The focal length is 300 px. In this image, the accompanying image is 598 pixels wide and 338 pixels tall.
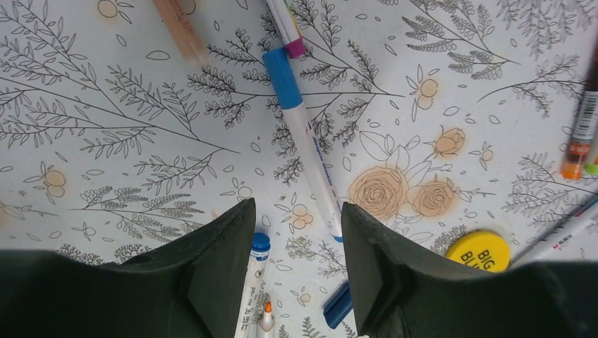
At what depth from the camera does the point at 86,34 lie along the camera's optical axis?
5.80 inches

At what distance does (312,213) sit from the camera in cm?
19.7

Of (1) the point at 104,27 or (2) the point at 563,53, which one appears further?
(2) the point at 563,53

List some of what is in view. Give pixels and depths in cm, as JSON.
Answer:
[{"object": "blue-capped pen", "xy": [310, 148], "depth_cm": 17.1}]

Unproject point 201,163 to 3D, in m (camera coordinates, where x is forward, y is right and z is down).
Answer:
(0.177, -0.058, -0.005)

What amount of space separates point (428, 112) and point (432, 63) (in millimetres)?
28

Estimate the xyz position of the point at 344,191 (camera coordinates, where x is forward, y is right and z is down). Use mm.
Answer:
(194, 28, 13)

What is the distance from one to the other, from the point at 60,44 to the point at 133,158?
0.07 meters

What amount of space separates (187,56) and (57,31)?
6.4 centimetres

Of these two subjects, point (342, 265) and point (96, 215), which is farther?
point (342, 265)

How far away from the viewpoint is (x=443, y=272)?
64 millimetres

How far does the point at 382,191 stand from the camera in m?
0.20

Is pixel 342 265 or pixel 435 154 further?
pixel 342 265

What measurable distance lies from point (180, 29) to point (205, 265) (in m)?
0.12

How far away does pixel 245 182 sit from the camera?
0.604 ft

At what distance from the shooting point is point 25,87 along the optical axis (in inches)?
6.01

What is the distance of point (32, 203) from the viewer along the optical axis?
17.3 cm

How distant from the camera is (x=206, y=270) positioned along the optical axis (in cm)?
7.6
